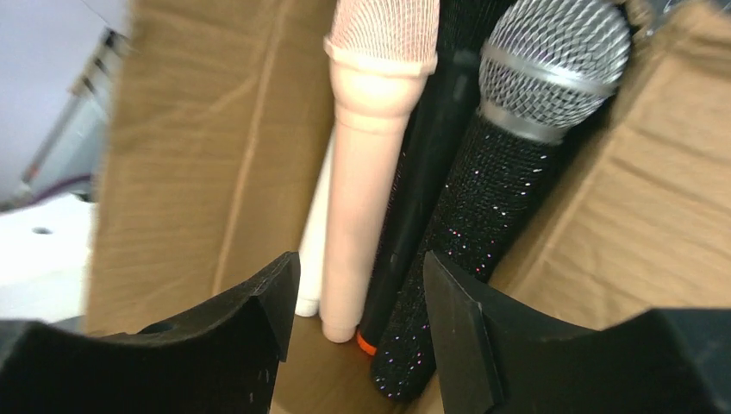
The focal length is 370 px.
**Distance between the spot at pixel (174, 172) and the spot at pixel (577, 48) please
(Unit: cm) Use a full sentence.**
The vector from the spot at pixel (174, 172) to the spot at pixel (577, 48) has a length of 17 cm.

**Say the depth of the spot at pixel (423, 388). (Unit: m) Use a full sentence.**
In this image, the depth of the spot at pixel (423, 388) is roughly 0.23 m.

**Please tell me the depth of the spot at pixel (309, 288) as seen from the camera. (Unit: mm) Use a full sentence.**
Seen from the camera, the spot at pixel (309, 288) lies at a depth of 261 mm.

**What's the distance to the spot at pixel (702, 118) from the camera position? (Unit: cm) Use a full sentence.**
The range from the camera to the spot at pixel (702, 118) is 11 cm.

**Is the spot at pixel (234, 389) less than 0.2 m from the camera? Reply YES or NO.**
YES.

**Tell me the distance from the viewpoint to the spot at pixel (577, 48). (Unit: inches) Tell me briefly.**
The spot at pixel (577, 48) sits 5 in from the camera.

